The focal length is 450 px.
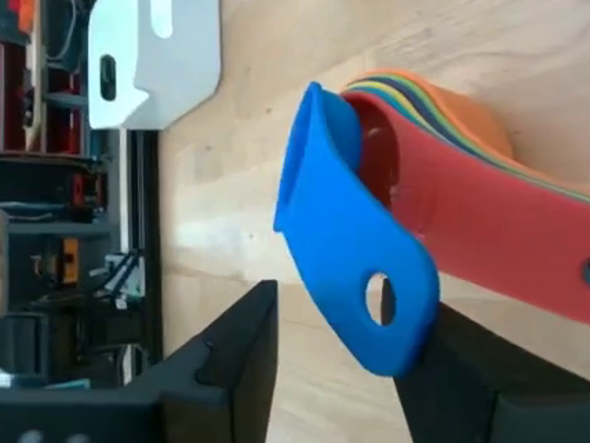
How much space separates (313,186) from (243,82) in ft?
0.96

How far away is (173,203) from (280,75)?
24.2 cm

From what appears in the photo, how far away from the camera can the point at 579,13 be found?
170mm

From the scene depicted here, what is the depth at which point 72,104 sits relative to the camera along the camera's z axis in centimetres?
302.0

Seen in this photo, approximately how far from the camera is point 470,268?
133 mm

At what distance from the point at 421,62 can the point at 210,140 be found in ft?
0.82

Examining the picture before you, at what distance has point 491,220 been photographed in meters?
0.13

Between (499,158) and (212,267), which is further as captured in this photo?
(212,267)

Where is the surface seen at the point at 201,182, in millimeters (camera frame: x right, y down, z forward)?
(-94, -39, 451)

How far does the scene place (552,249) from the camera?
11.9 cm

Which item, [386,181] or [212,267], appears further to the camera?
[212,267]

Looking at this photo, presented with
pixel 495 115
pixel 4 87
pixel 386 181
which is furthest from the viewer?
pixel 4 87

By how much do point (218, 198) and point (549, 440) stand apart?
38.6 centimetres

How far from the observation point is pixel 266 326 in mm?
81

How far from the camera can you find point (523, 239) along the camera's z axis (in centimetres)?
12.3

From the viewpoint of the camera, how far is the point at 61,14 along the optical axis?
3.14 meters

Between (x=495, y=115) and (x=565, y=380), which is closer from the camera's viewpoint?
(x=565, y=380)

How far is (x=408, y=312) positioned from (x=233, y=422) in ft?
0.14

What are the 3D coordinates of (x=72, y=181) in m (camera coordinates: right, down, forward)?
(-2.049, -0.367, 4.044)

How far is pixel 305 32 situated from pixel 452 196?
0.710ft

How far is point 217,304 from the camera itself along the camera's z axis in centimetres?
42.1

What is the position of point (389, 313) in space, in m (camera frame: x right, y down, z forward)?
(0.021, 0.020, 0.098)

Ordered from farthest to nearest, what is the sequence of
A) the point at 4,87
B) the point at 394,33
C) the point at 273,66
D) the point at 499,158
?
1. the point at 4,87
2. the point at 273,66
3. the point at 394,33
4. the point at 499,158
